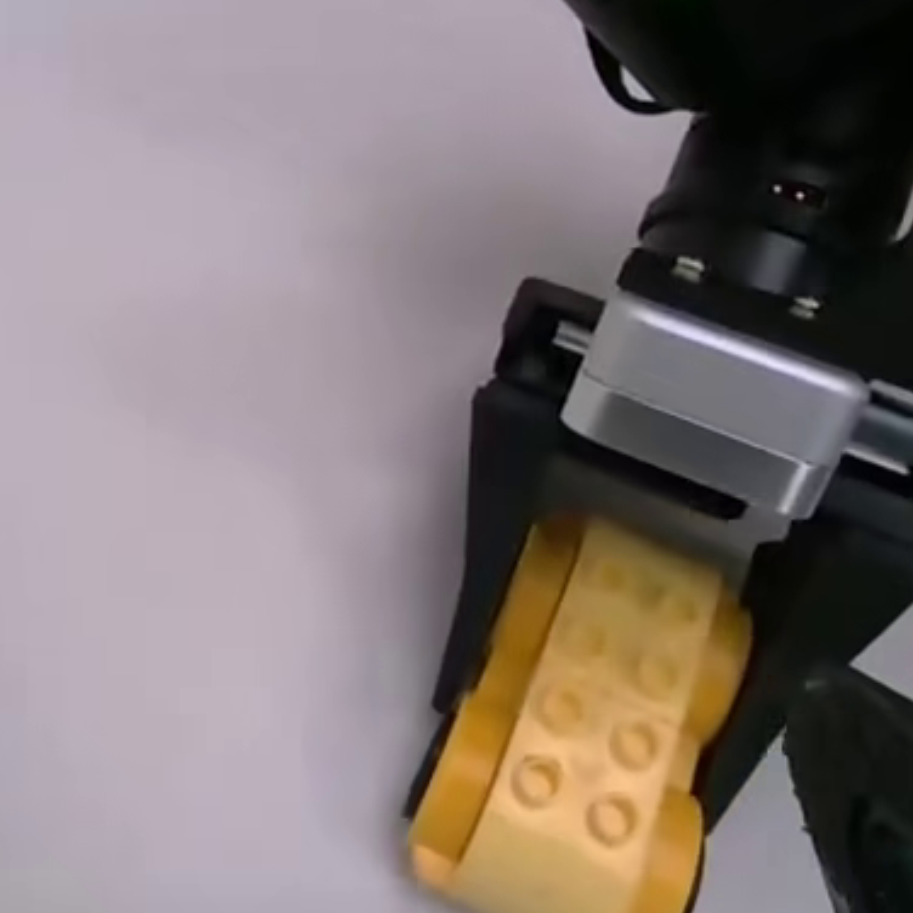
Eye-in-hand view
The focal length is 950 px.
Operator: How far to the side of the end effector does the yellow block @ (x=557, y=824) lie in cm? Round it.
Robot: 5 centimeters to the right
Operator: How far must the end effector move forward until its tips are level with the yellow block in cm? Round it.
Robot: 6 centimeters
